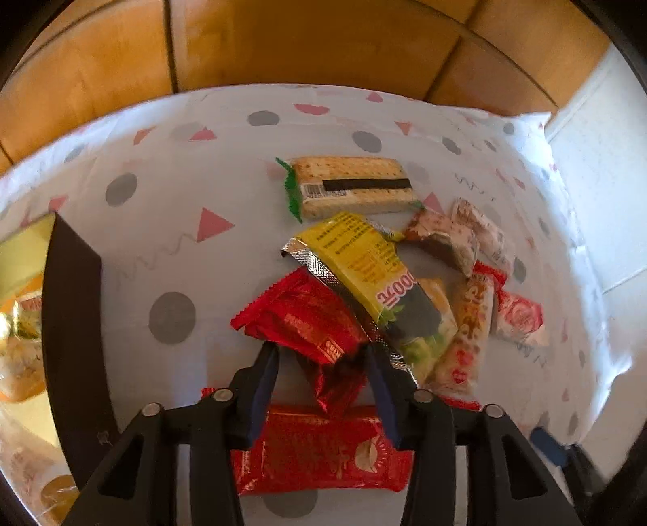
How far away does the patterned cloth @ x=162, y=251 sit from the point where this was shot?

138 mm

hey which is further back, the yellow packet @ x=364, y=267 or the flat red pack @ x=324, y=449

the yellow packet

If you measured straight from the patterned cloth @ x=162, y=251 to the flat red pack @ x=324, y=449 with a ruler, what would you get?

152 mm

